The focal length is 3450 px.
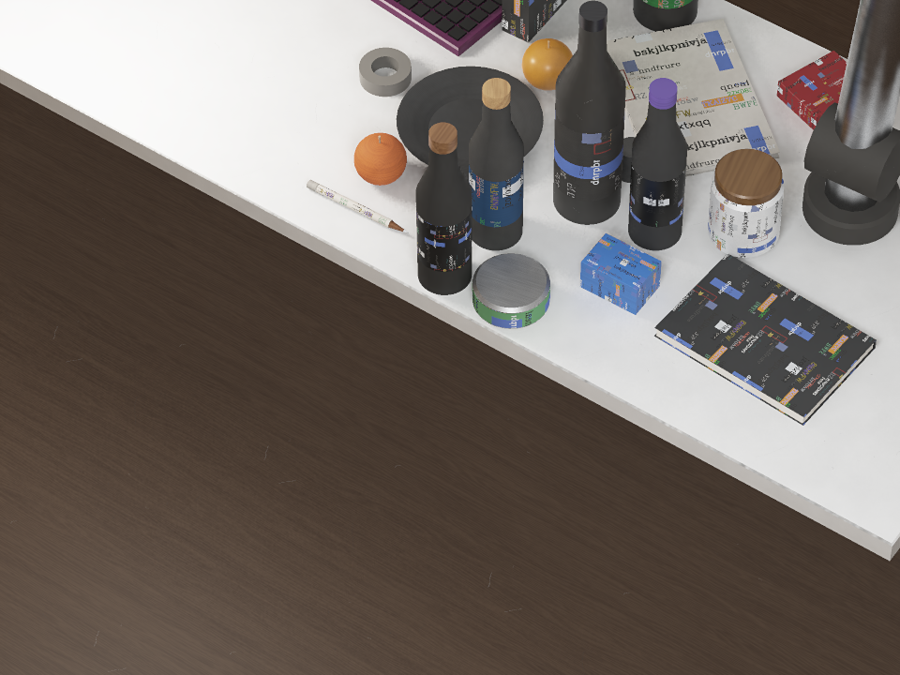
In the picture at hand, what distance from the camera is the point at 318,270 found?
15.120ft

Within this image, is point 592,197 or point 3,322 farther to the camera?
point 3,322

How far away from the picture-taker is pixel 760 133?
392.2cm

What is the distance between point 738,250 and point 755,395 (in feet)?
0.62

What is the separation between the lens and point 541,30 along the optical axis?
404.1 cm

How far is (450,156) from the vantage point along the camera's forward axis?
3.64 meters

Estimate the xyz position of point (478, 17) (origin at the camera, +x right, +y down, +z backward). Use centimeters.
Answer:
(3.3, -37.4, -403.1)

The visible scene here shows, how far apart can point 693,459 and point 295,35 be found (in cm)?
79.6

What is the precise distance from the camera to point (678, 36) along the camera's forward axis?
4.02m

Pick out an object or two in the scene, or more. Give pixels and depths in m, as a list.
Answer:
- jar (745, 203): 3.747 m

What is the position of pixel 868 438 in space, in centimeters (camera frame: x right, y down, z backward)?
(44.4, 10.7, -366.0)

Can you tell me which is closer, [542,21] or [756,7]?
[542,21]

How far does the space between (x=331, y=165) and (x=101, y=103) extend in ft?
0.93

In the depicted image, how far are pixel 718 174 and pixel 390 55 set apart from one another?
1.488 feet

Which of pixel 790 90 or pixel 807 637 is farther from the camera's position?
pixel 807 637

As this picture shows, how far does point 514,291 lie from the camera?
147.49 inches

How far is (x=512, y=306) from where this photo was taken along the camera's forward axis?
3733mm

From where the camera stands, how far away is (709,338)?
372.8 cm
